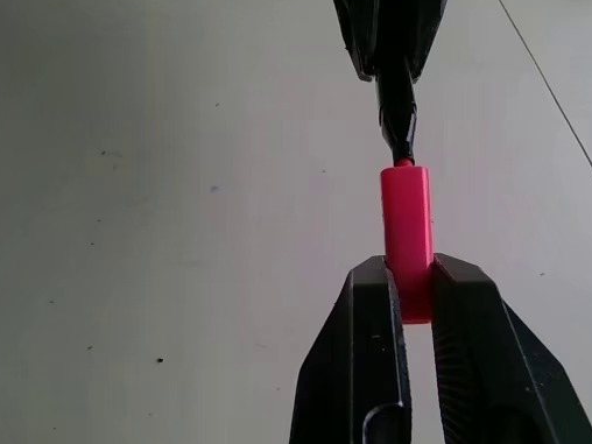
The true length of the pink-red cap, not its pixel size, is three centimetres.
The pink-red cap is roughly one centimetre across.
